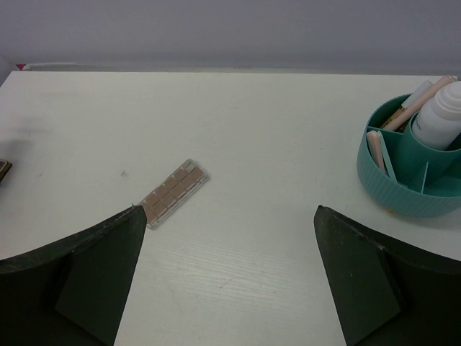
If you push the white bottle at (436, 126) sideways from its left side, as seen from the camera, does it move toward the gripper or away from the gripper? Away from the gripper.
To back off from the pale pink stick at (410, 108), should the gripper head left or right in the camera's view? Left.
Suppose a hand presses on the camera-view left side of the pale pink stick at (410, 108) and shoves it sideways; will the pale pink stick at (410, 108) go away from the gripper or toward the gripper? Away from the gripper.
